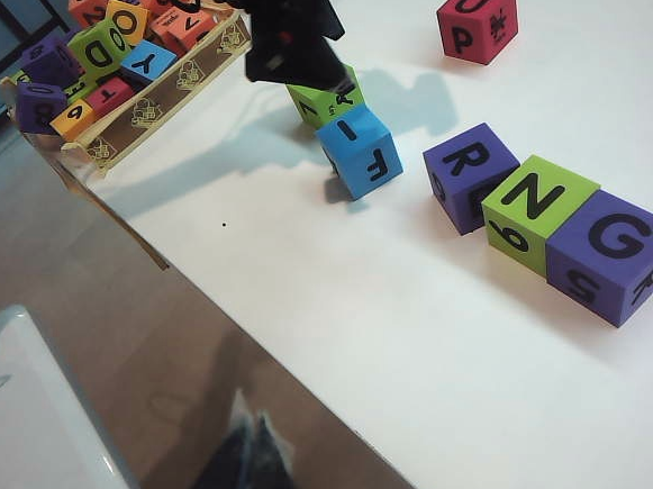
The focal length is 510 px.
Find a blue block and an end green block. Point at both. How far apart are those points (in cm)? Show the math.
Blue block: pixel (356, 142), depth ≈ 41.9 cm
End green block: pixel (532, 204), depth ≈ 32.5 cm
Offset in the image plane ≈ 11.4 cm
Depth offset = 41.9 - 32.5 = 9.4 cm
Straight-line distance = √(offset in the image plane² + depth offset²) = √(11.4² + 9.4²) = 14.8 cm
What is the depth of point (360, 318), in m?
0.381
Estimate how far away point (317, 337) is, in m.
0.385
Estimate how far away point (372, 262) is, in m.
0.407
